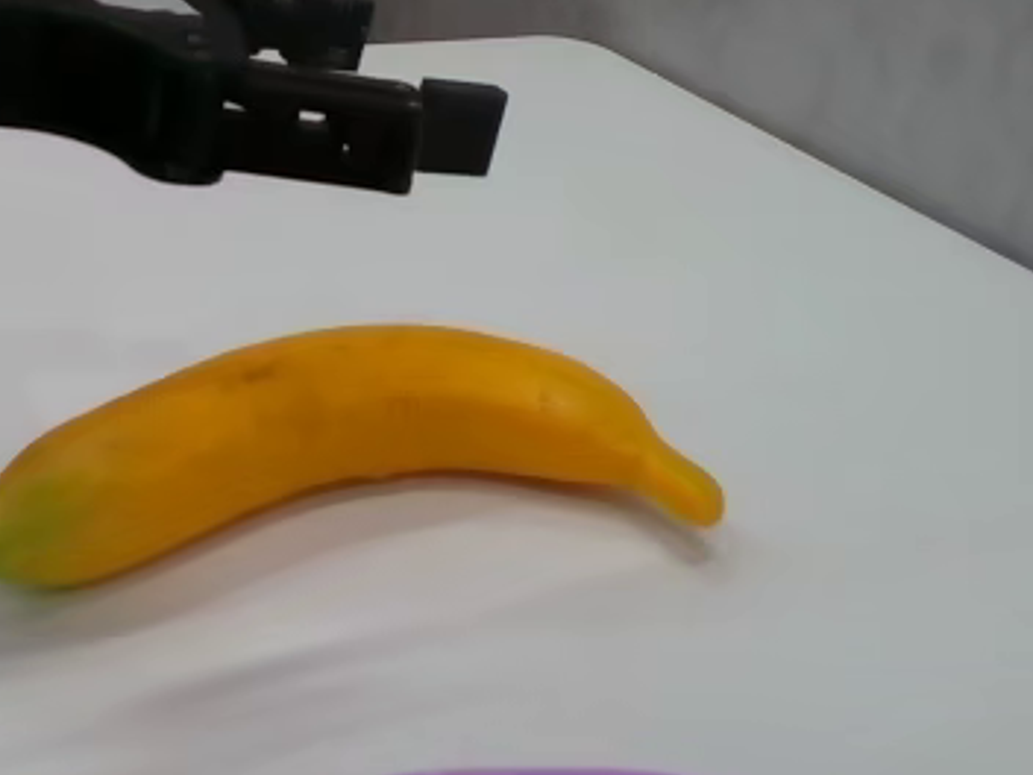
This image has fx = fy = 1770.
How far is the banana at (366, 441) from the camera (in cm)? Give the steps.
Physical size ≈ 17.7 cm
Edge pixels: (1, 477), (644, 414)
Size in pixels = √((644 − 1)² + (477 − 414)²) = 646 px
Distance = focal length × physical size ÷ size in pixels = 1770 × 17.7 ÷ 646 = 48.5 cm
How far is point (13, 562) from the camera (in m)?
0.42
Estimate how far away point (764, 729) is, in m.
0.42
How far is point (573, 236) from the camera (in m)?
0.69
